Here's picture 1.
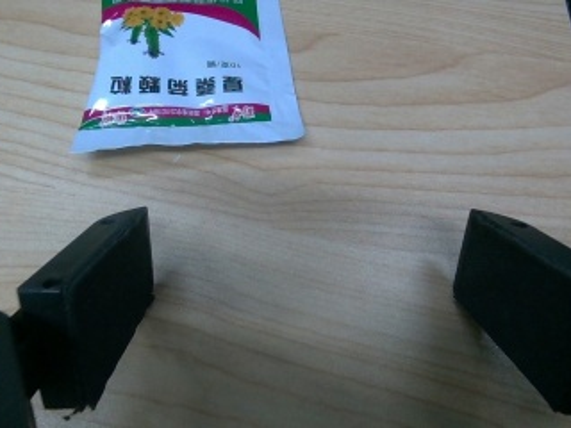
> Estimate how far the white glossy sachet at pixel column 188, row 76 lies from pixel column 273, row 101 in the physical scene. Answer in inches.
1.2
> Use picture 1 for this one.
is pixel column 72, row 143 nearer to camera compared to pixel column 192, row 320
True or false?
False.
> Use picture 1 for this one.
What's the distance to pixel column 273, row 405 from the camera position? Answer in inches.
3.5
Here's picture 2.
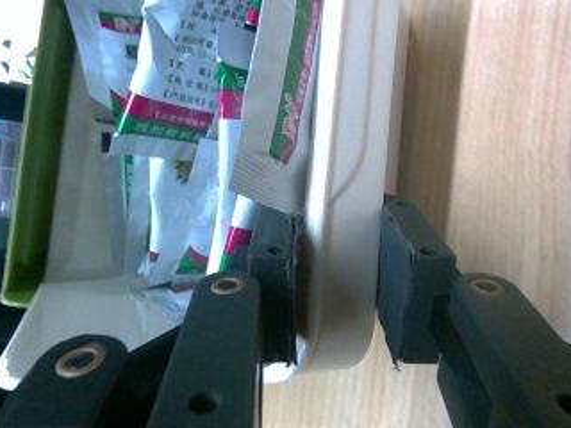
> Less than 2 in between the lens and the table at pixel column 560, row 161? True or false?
False.
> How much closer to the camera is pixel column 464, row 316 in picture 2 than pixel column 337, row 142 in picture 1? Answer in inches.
2.4
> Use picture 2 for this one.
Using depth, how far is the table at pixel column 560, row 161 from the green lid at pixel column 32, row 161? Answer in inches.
7.6
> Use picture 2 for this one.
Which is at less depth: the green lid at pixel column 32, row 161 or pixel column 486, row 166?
pixel column 486, row 166
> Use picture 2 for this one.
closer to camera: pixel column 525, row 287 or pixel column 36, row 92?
pixel column 525, row 287
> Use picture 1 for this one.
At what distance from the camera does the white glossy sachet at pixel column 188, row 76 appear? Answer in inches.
5.0
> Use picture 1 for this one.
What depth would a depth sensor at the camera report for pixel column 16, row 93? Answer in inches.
5.1
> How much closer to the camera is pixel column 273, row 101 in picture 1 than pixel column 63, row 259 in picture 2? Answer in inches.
2.0
